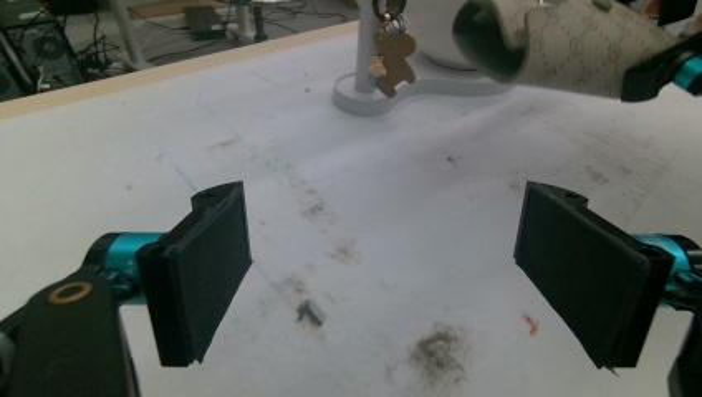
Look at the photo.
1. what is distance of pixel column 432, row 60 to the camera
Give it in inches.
approximately 14.9 inches
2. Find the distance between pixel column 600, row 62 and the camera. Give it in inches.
approximately 7.0 inches
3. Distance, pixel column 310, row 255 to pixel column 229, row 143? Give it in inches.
approximately 5.0 inches
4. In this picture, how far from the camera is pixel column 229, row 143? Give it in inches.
approximately 11.1 inches
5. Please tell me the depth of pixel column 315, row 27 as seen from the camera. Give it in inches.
approximately 86.6 inches
